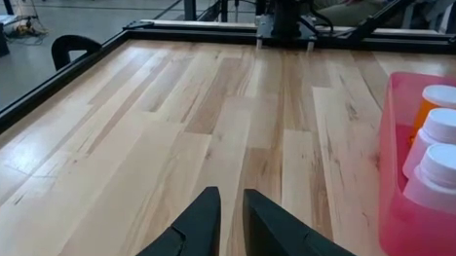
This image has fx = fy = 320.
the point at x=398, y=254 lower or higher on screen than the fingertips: Lower.
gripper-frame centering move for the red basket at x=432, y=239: Right by 14.7 cm; down by 7.7 cm.
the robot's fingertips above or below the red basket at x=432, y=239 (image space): Above.
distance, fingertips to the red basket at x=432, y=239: 18.7 cm.
